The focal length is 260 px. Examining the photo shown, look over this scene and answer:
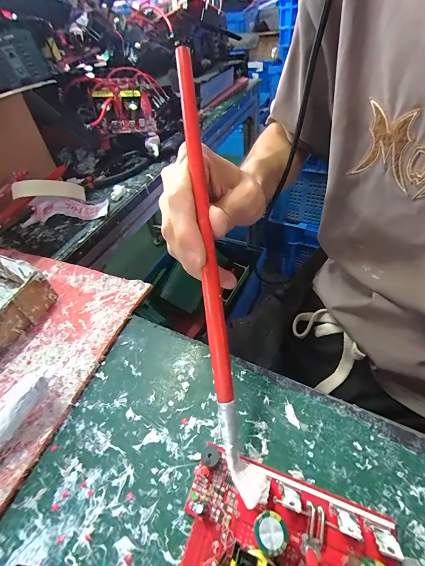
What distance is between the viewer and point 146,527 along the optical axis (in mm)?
154

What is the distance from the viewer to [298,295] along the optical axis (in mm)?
414

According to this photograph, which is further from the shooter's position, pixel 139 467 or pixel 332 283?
pixel 332 283

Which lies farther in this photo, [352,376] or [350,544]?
[352,376]

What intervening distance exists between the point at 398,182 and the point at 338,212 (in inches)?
2.73

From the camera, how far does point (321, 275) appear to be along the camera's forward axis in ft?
1.306

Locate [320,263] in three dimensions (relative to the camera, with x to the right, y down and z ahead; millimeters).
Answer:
(166, -30, 407)

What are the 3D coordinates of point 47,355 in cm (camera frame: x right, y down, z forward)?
(-14.3, 6.3, 23.0)

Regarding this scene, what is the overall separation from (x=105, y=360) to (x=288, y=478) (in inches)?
6.40

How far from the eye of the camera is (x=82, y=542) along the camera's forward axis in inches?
5.97

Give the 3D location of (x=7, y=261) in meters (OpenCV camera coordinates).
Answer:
(-0.213, -0.022, 0.274)

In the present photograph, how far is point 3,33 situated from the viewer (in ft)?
1.062

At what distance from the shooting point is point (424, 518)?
14.4 cm

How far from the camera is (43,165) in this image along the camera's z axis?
1.560 feet

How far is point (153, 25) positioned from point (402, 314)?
31.09 inches

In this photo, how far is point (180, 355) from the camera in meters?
0.224

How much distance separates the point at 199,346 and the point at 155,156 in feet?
1.196

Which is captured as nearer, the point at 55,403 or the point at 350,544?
the point at 350,544

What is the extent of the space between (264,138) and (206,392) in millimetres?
326

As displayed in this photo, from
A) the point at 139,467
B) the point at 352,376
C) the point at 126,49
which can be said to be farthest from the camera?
the point at 126,49

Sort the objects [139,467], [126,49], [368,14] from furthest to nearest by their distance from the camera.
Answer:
[126,49] → [368,14] → [139,467]

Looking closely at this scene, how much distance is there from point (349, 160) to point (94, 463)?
13.25 inches

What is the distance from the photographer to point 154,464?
0.173 metres
